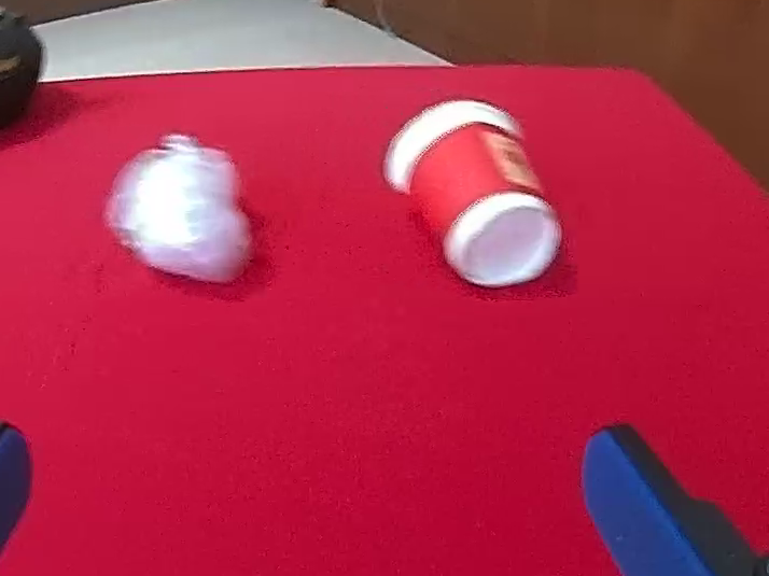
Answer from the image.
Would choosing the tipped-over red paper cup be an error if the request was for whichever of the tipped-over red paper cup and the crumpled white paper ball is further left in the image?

yes

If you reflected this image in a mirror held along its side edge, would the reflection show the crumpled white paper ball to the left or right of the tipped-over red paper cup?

right

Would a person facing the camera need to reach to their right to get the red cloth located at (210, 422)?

yes

